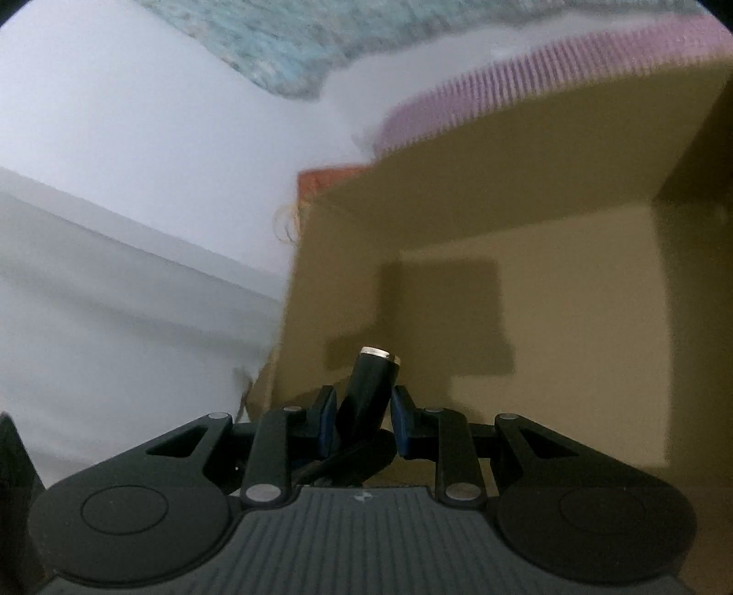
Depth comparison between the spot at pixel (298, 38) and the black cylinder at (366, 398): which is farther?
The spot at pixel (298, 38).
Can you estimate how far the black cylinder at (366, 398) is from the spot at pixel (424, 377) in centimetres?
15.3 cm.
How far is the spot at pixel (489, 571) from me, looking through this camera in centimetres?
3.7 cm.
